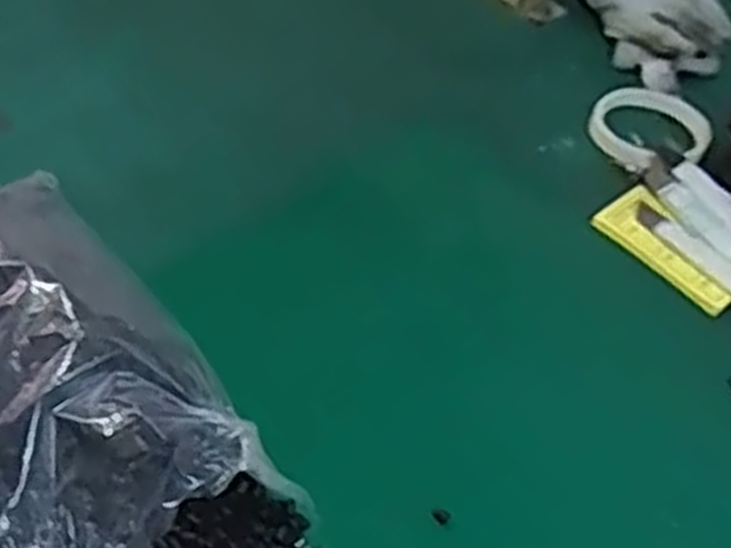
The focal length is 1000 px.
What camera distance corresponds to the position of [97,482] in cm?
46.3

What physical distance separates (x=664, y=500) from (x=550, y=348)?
123mm

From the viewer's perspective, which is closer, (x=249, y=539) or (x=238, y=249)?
(x=249, y=539)

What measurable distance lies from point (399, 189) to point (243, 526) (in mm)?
335

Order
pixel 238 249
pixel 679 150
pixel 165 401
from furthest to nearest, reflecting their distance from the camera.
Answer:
pixel 679 150
pixel 238 249
pixel 165 401

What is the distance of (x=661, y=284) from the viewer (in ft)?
2.522

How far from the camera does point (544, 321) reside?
29.01 inches

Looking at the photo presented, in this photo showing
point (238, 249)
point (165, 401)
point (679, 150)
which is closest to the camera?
point (165, 401)

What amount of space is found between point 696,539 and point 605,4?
19.59 inches

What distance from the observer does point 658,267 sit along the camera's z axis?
2.523 feet

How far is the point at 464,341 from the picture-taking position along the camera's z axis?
0.722 metres

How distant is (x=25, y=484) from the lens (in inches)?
18.03

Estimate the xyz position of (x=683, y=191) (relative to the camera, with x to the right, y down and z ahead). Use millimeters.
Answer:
(223, -55, 802)

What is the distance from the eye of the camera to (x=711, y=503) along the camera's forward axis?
68.8cm

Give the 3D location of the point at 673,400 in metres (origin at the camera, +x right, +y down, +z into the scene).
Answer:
(0.202, 0.088, 0.723)

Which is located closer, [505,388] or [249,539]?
[249,539]

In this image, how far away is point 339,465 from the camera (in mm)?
663

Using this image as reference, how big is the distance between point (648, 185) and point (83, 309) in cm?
47.4

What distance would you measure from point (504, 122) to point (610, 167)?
8.9cm

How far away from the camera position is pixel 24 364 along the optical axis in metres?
0.488

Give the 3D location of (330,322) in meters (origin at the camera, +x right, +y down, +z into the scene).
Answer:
(-0.025, 0.034, 0.698)

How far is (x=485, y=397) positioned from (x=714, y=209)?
8.79 inches
